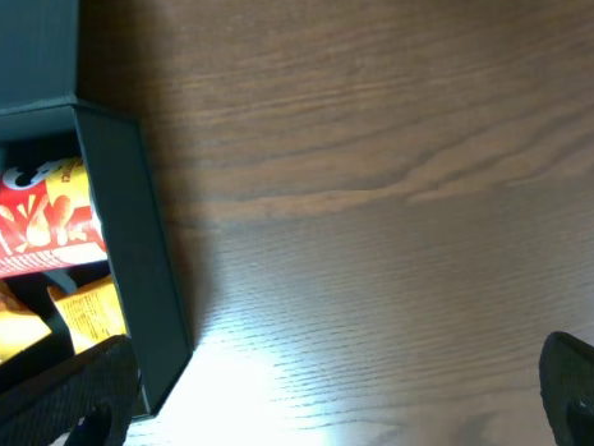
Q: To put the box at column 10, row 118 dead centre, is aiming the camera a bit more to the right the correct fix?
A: no
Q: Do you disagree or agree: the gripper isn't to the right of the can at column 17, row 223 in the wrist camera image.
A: disagree
